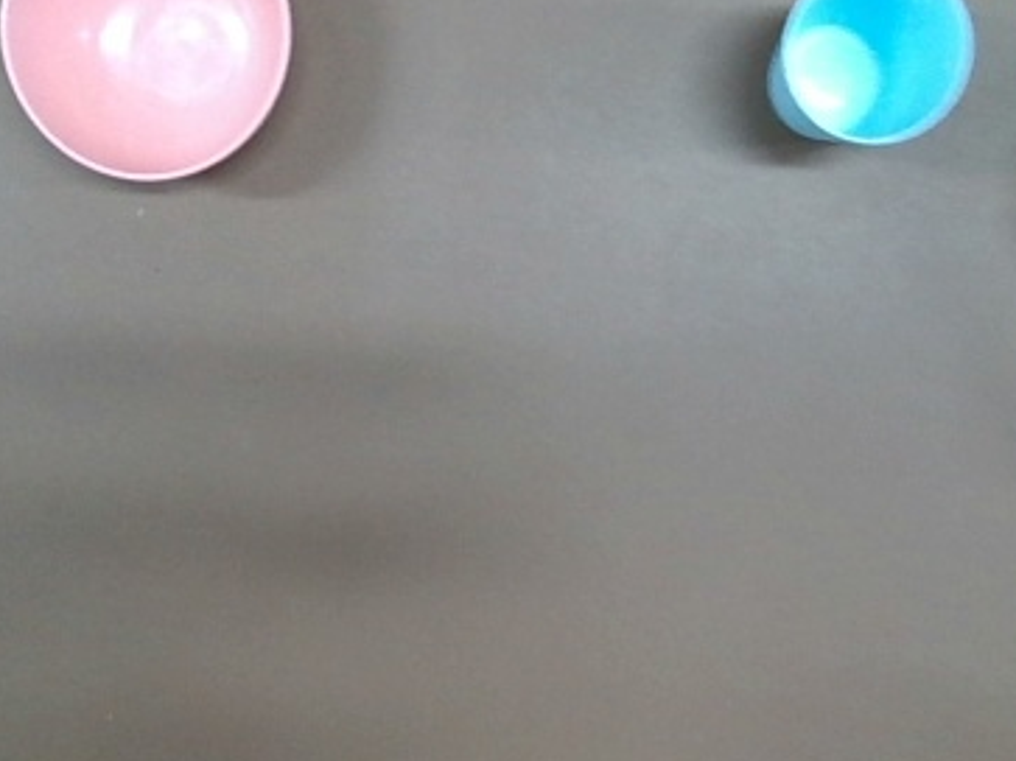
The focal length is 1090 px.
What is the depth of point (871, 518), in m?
0.561
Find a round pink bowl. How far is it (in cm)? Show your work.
Pixel: (144, 29)
Edges: (1, 29), (289, 29)
Size in pixels = 289 - 1 = 288 px
Actual size ≈ 13.1 cm
Distance from the camera = focal length · actual size / size in pixels = 1090 · 13.1 / 288 = 49.6 cm
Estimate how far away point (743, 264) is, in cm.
54.6
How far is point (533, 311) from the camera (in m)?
0.555
